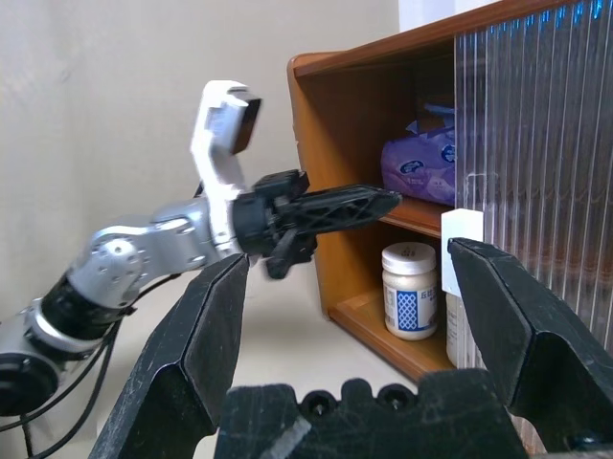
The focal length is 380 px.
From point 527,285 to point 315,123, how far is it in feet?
1.095

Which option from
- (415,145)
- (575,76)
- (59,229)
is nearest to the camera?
(575,76)

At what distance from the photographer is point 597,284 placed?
18.8cm

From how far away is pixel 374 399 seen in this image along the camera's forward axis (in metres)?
0.063

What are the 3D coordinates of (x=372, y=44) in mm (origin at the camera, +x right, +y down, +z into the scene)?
(54, -143, 287)

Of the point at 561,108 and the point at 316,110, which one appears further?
the point at 316,110

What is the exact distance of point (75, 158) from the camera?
0.612 metres

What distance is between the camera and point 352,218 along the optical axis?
243 mm

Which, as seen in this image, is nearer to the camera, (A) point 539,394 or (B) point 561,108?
(A) point 539,394

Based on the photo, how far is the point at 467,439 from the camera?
0.180 feet

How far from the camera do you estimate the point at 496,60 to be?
0.654 feet

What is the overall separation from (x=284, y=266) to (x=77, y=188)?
53.6cm

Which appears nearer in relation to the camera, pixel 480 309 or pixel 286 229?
pixel 480 309

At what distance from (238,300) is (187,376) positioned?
0.032 meters

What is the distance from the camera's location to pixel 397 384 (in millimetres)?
62

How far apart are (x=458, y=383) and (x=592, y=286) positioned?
0.177m

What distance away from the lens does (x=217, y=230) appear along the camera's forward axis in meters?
0.255

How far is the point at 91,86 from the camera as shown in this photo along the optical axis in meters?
0.601

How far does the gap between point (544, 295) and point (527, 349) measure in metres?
0.013

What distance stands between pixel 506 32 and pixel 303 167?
0.235 m

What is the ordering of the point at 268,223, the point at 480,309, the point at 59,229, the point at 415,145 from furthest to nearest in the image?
the point at 59,229, the point at 415,145, the point at 268,223, the point at 480,309

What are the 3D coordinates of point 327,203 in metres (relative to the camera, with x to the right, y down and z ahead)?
(0.016, -0.017, 0.244)

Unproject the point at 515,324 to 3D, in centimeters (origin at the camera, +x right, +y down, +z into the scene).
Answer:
(4.1, 1.8, 7.2)
